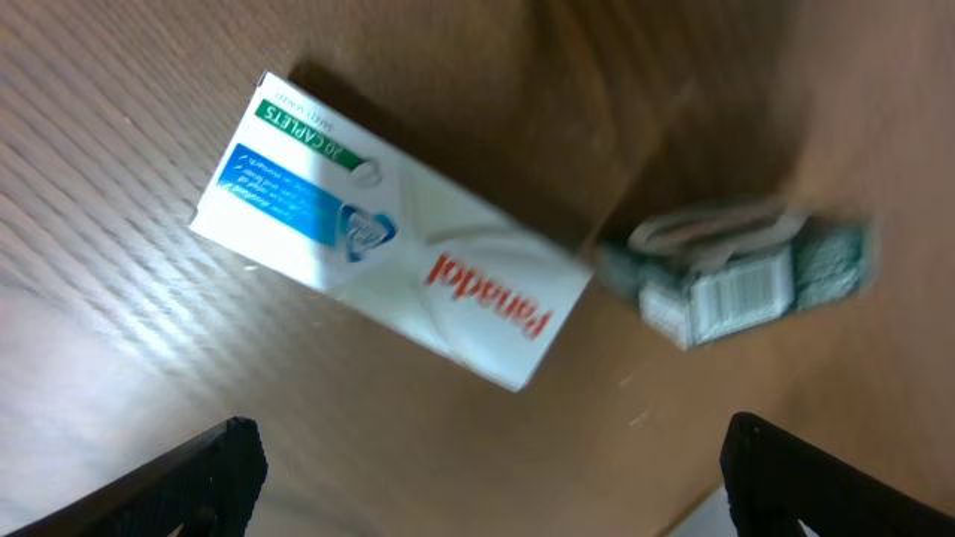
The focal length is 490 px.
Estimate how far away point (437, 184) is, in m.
0.154
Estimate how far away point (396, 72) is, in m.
0.165
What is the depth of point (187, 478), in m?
0.073
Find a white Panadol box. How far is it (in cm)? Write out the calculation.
Position in the image: (323, 203)
Opposite edges: (227, 149), (565, 318)
Apparent span = √((565 − 227)² + (318 − 149)²) = 378 px
True span ≈ 12.1 cm
Depth = focal length × true span / apparent span = 490 × 12.1 / 378 = 15.7 cm
